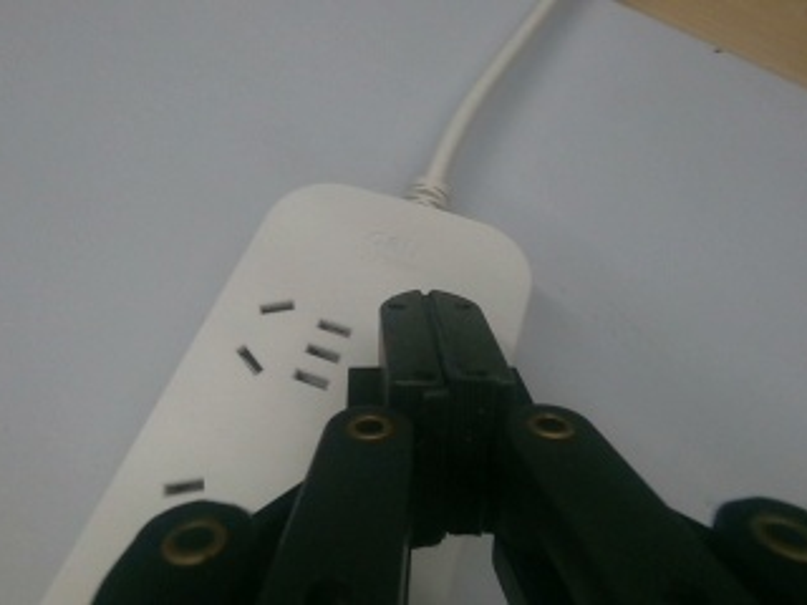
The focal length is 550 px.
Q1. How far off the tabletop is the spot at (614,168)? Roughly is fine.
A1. 0 cm

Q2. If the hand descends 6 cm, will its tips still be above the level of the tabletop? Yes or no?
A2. No

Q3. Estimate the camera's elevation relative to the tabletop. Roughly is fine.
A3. 14 cm

